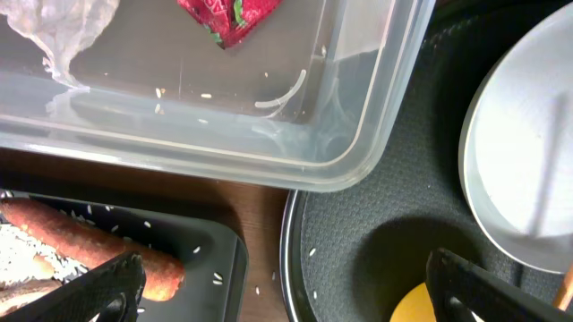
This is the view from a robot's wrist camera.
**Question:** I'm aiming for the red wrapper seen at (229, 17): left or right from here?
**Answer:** left

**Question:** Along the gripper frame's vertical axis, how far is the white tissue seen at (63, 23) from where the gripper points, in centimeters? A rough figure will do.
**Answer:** up by 7 centimeters

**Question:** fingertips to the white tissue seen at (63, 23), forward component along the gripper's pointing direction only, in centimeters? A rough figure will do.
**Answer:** approximately 10 centimeters

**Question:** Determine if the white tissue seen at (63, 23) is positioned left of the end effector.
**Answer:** yes

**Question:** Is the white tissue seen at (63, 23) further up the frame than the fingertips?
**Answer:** yes

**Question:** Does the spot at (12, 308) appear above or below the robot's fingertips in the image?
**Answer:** below

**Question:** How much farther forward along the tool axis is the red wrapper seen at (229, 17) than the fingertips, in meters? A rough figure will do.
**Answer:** approximately 0.11 meters

